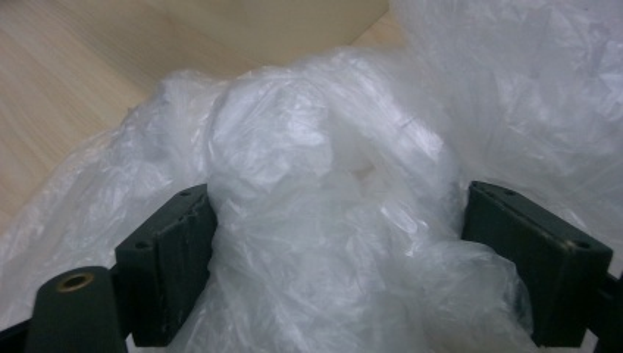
> I want to know how far the surface at (362,44) is from the camera. No need to be exact. Say it as you would aloud.
nineteen centimetres
> The surface at (18,216) or the surface at (81,136), which one's closer?
the surface at (18,216)
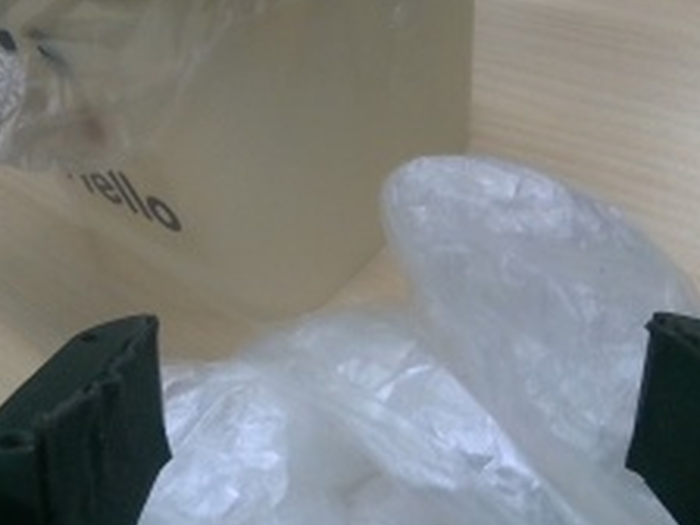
> I want to know how far the surface at (42,23) is from the camera. No need to be exact. Say it as you would aloud.
eighteen centimetres
> The surface at (548,207) or the surface at (267,292), which one's closer?
the surface at (548,207)
